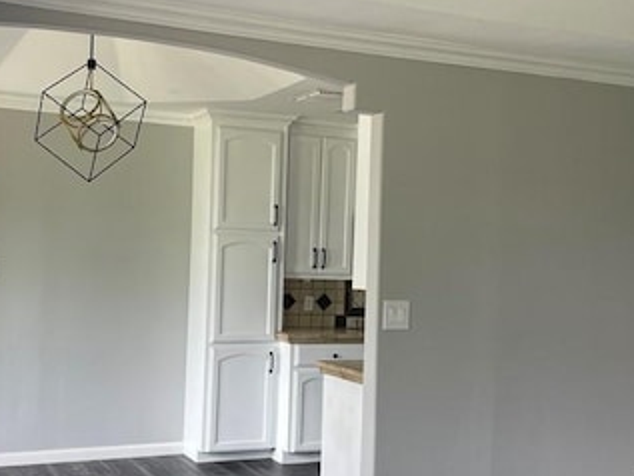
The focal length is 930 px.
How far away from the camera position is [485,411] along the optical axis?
408 cm

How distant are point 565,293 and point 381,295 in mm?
957

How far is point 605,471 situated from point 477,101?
1.84 m

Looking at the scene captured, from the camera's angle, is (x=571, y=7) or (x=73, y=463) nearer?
(x=571, y=7)

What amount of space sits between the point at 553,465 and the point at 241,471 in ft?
7.77

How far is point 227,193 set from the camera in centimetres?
613

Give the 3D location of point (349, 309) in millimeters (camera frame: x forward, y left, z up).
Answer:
(6937, -239, -532)

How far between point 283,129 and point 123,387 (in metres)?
2.03

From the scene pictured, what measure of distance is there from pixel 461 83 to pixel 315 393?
284 cm

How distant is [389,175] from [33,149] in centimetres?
293

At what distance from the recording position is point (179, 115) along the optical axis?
6.24m

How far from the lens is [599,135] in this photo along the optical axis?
14.3 ft

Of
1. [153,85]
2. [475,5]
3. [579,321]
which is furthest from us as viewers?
[153,85]

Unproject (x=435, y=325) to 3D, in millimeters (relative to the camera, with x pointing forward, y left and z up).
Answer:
(3985, -507, -375)

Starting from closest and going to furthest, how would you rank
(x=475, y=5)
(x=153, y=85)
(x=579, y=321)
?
1. (x=475, y=5)
2. (x=579, y=321)
3. (x=153, y=85)

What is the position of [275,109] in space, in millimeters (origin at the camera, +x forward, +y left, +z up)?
(6011, 268, 820)

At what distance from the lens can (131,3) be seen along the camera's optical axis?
342 centimetres

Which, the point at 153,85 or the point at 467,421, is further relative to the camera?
the point at 153,85

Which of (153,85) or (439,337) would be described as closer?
(439,337)

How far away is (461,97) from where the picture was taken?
4070 mm

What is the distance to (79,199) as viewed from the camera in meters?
6.06

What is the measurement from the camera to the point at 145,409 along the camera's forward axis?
6245 millimetres

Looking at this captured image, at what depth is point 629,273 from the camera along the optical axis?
440 cm
